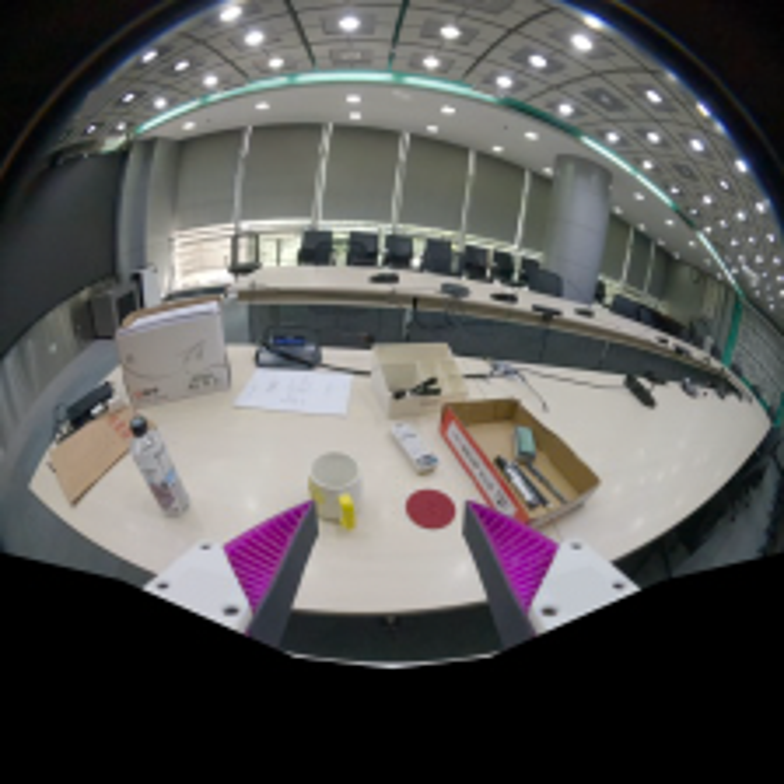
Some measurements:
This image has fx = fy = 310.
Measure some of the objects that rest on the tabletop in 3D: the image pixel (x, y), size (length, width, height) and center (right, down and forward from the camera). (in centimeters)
- white mug: [334, 484], [11.3, 7.7, 8.5], [-9.1, 16.8, 47.0] cm

